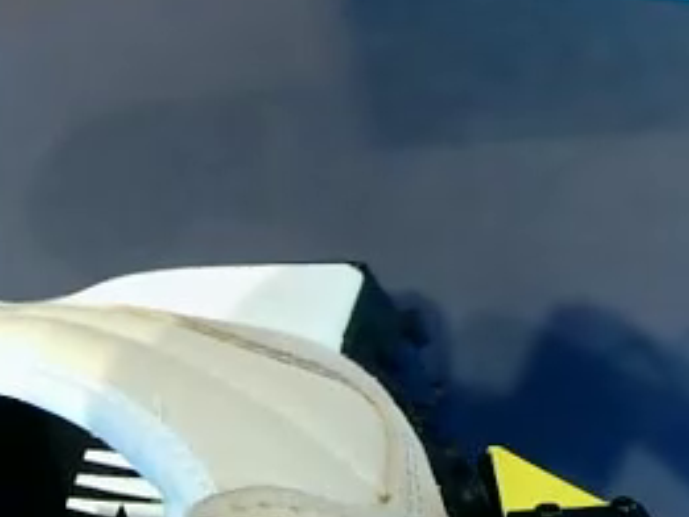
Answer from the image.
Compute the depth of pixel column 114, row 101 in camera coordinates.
15.7 inches

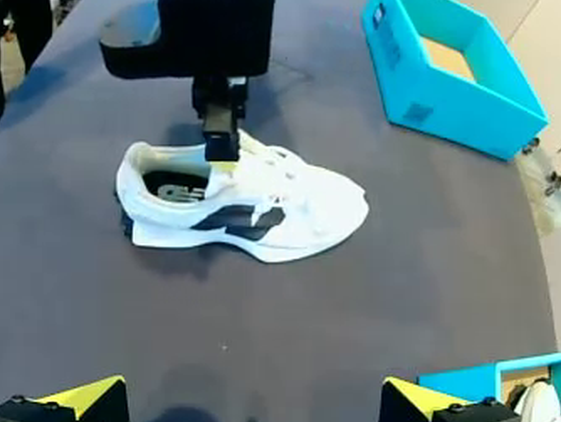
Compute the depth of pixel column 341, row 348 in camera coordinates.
15.2 inches

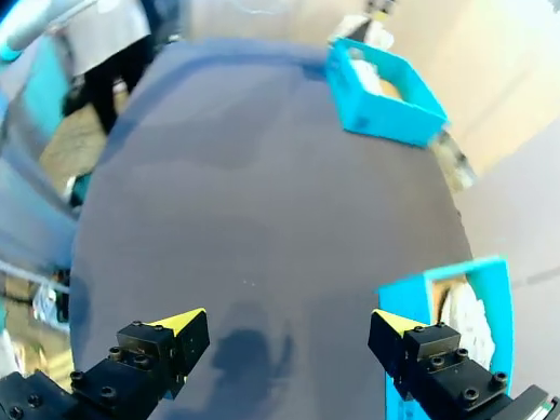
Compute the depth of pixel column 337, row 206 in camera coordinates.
18.2 inches

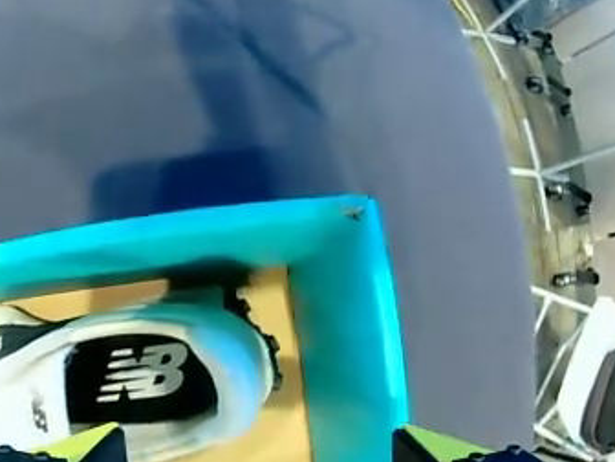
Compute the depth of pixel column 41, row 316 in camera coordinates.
8.6 inches

